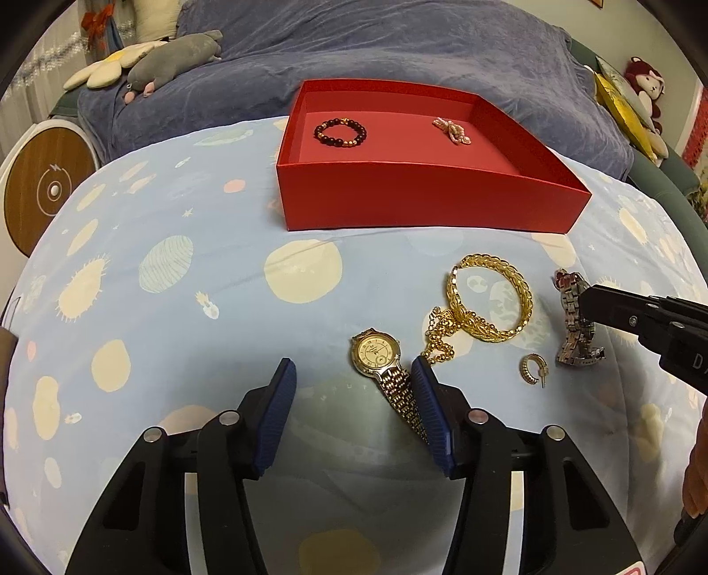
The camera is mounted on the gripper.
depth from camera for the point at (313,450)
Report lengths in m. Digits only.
0.103
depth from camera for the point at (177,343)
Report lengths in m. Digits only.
0.126
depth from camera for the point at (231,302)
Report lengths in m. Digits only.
0.141
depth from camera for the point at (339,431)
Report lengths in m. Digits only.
0.109
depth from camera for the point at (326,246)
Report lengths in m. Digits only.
0.165
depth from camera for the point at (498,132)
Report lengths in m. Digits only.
0.259
